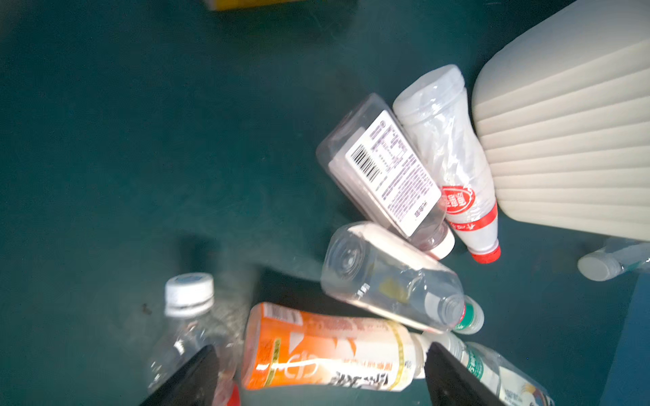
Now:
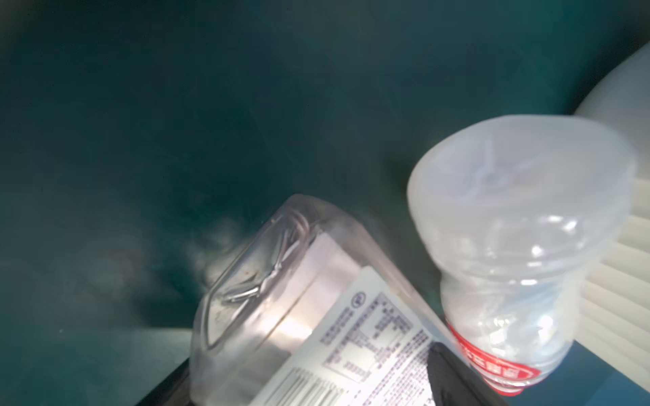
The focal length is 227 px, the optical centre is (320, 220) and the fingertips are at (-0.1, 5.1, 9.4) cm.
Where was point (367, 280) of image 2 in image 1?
[385, 116]
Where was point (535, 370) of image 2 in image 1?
[469, 190]
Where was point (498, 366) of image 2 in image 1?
[453, 195]
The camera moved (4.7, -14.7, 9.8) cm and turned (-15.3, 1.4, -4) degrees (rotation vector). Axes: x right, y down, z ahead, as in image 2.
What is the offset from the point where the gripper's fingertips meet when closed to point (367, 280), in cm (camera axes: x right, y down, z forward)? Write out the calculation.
In image 1: (385, 116)
Lens distortion: small, but non-square pixels can throw off triangulation
Depth by eye ≈ 7.2 cm
Right of the camera ≈ 1.5 cm
Down from the camera ≈ 1.7 cm
Offset = (right, down, depth) - fingertips = (1.5, 1.7, 7.2) - (-0.1, 5.1, 9.4) = (1.6, -3.4, -2.2) cm
Between the fingers? no
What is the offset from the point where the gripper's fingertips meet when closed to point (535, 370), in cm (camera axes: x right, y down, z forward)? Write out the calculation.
In image 1: (469, 190)
Lens distortion: small
With the camera's turn undone = (469, 190) rotated by (15.3, -1.4, 4) degrees = (475, 137)
Parallax in y = 137 - 370 = -233 px
Pixels from centre = 137 - 220 = -83 px
Depth = (focal length * move down - pixels from centre * move ahead) / parallax = (227 * (-14.7) - (-83) * 9.8) / (-233) = (-3336.9 - (-813.4)) / (-233) = -2523.5 / (-233) = 10.8 cm
Right of the camera ≈ 10.3 cm
Down from the camera ≈ 6.6 cm
Offset = (right, down, depth) - fingertips = (10.3, 6.6, 10.8) - (-0.1, 5.1, 9.4) = (10.4, 1.5, 1.4) cm
Between the fingers? no
